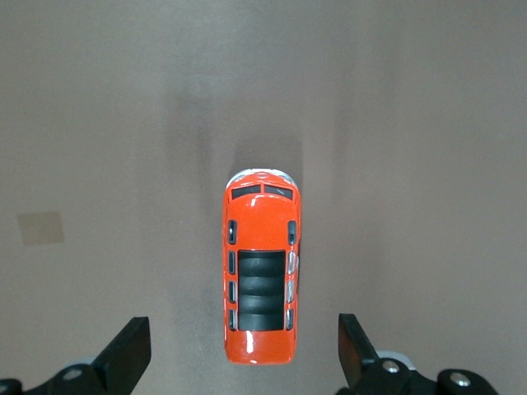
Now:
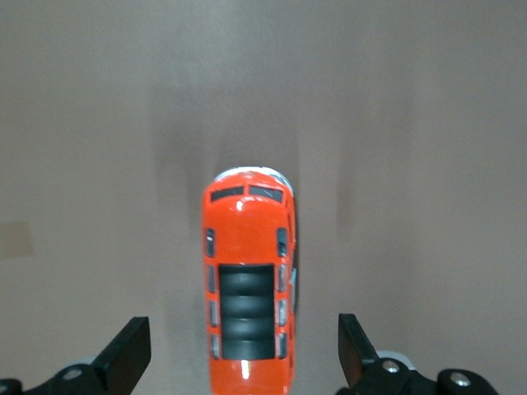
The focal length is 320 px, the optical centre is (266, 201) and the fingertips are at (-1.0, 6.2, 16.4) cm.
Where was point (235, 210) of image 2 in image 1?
[253, 205]
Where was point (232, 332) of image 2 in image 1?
[247, 307]
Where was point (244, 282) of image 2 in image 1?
[260, 265]
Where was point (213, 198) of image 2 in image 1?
[234, 195]
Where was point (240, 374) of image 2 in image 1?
[253, 343]
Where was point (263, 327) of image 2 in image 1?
[274, 303]
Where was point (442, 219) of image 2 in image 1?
[420, 215]
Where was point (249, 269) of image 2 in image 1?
[264, 255]
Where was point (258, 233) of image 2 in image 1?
[273, 225]
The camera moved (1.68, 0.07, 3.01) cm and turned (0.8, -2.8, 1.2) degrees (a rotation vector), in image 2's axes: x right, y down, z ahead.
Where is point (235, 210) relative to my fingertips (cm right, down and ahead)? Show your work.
Match in image 1: (253, 205)
Lens distortion: small
Corrected for the turn = (253, 205) rotated by (-0.8, 2.8, -1.2) degrees = (269, 210)
Disparity in x = 269 − 235 = 34 px
Pixels from centre = 269 − 266 = 3 px
Depth = (focal length × move right − pixels from centre × move ahead) / disparity = (320 × 1.68 − 3 × 3.01) / 34 = (537.6 − 9.03) / 34 = 528.57 / 34 = 15.5 cm
Right of the camera = (x − centre x) × depth / focal length = (235 − 266) × 15.5 / 320 = -1.5 cm
Down from the camera = (y − centre y) × depth / focal length = (210 − 201) × 15.5 / 320 = 0.4 cm
Offset = (right, down, depth) − fingertips = (-1.5, 0.4, 15.5) − (-1.0, 6.2, 16.4) = (-0.5, -5.8, -0.9) cm
Would closing now pinch that exact spot? no
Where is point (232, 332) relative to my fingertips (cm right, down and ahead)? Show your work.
Match in image 1: (247, 307)
Lens distortion: small
Corrected for the turn = (247, 307) rotated by (-0.8, 2.8, -1.2) degrees = (265, 312)
Disparity in x = 265 − 232 = 33 px
Pixels from centre = 265 − 266 = -1 px
Depth = (focal length × move right − pixels from centre × move ahead) / disparity = (320 × 1.68 − (-1) × 3.01) / 33 = (537.6 − (-3.01)) / 33 = 540.61 / 33 = 16.4 cm
Right of the camera = (x − centre x) × depth / focal length = (232 − 266) × 16.4 / 320 = -1.7 cm
Down from the camera = (y − centre y) × depth / focal length = (332 − 201) × 16.4 / 320 = 6.7 cm
Offset = (right, down, depth) − fingertips = (-1.7, 6.7, 16.4) − (-1.0, 6.2, 16.4) = (-0.7, 0.5, 0.0) cm
Would closing now pinch that exact spot? yes
